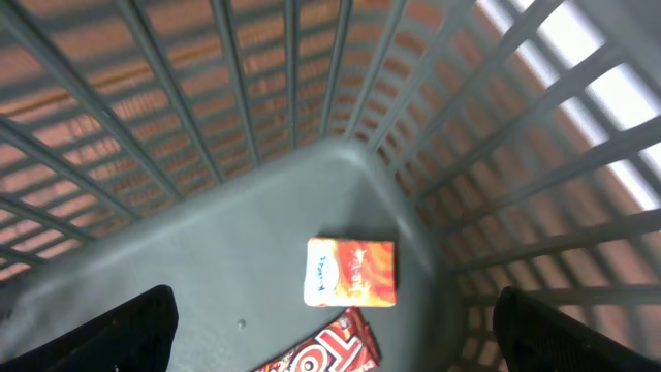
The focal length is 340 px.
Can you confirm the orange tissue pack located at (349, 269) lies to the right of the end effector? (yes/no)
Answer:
yes
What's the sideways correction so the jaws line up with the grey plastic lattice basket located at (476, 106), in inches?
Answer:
right by 3.5 in
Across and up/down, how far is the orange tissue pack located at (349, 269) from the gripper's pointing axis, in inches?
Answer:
right by 0.6 in, down by 4.3 in
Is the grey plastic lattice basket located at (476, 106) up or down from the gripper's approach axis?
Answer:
up
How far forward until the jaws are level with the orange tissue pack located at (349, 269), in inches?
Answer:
5.7 in
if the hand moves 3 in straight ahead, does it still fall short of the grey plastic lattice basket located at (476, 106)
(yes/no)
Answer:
yes
